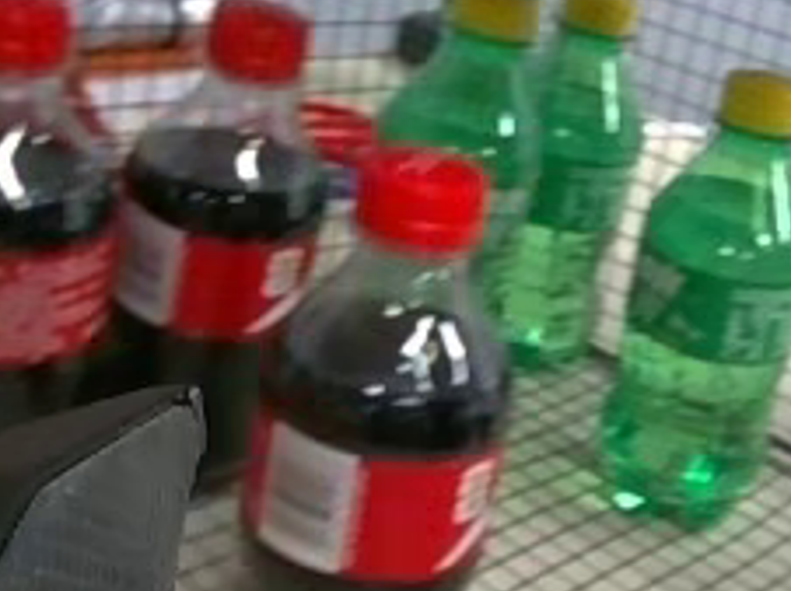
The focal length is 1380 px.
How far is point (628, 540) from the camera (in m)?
0.461
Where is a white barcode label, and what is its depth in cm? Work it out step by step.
Position in the image: (309, 494)
Opposite edges: (263, 491), (353, 503)
Span in the image = sqrt((353 - 263)^2 + (503 - 491)^2) = 91 px
Actual span ≈ 2.1 cm
Distance = focal length * actual span / span in the image = 1380 * 2.1 / 91 = 31.8 cm
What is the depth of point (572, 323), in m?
0.525
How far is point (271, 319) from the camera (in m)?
0.395
